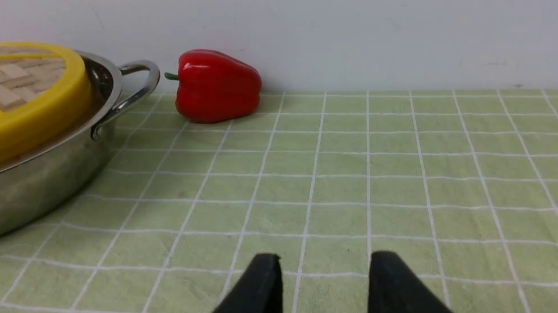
Operator: Is it more than 100 centimeters from the camera to the red bell pepper at (218,85)? Reply YES or NO.
Robot: NO
Operator: What's the depth of the point at (323,19) in this frame? Roughly is fine.
Robot: Somewhere near 53 centimeters.
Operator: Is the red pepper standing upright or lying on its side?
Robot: Lying on its side
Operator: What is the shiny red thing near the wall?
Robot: It is a red bell pepper.
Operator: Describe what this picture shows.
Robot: A gripper's dark fingertips reach over a green surface with a white grid, with a red pepper near the back wall and a metal container holding something yellow on the left.
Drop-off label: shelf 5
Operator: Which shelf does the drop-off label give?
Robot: Shelf 5
